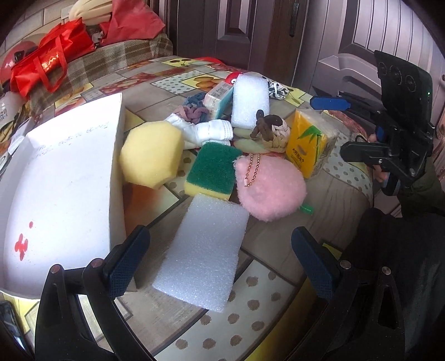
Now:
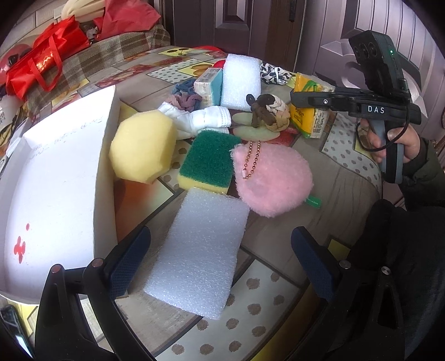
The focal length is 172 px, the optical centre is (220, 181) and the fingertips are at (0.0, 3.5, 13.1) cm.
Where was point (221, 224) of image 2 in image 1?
[224, 226]
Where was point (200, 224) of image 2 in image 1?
[205, 226]
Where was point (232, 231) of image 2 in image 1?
[234, 232]
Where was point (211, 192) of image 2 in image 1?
[215, 198]
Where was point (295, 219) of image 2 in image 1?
[290, 224]
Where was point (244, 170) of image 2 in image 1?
[246, 179]
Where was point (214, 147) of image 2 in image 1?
[217, 158]
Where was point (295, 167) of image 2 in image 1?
[291, 178]
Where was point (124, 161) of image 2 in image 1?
[134, 167]
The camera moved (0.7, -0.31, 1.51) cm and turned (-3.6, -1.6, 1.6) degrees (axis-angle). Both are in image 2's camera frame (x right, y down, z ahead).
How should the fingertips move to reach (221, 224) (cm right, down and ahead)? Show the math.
Match in image 1: (224, 226)
Lens distortion: too large to triangulate
Depth by eye ≈ 11.5 cm
Right of the camera = (x - centre x) × depth / focal length = (221 - 220) × 11.5 / 172 = 0.1 cm
Down from the camera = (y - centre y) × depth / focal length = (224 - 181) × 11.5 / 172 = 2.9 cm
From the fingertips = (right, down, depth) - fingertips = (0.1, 2.9, 11.5) - (0.0, 3.5, 13.1) = (0.1, -0.6, -1.6) cm
Would the fingertips close on that exact spot? yes
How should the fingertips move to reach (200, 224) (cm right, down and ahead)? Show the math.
Match in image 1: (205, 226)
Lens distortion: small
Without the rotation = (205, 226) rotated by (3.6, 1.6, -1.6) degrees = (211, 215)
Parallax in x = 211 - 200 = 11 px
Pixels from centre = 211 - 220 = -9 px
Depth = (focal length × move right - pixels from centre × move ahead) / parallax = (172 × 0.7 - (-9) × 1.51) / 11 = (120.4 - (-13.59)) / 11 = 133.99 / 11 = 12.2 cm
Right of the camera = (x - centre x) × depth / focal length = (200 - 220) × 12.2 / 172 = -1.4 cm
Down from the camera = (y - centre y) × depth / focal length = (224 - 181) × 12.2 / 172 = 3.1 cm
From the fingertips = (right, down, depth) - fingertips = (-1.4, 3.1, 12.2) - (0.0, 3.5, 13.1) = (-1.4, -0.4, -0.9) cm
Would the fingertips close on that exact spot? yes
